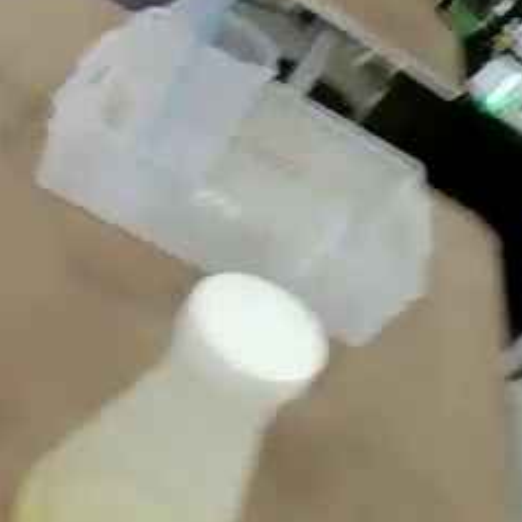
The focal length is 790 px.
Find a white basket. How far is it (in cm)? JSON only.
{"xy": [310, 240], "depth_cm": 53.0}
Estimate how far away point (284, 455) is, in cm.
48.6
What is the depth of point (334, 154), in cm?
70.4
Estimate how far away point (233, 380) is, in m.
0.265
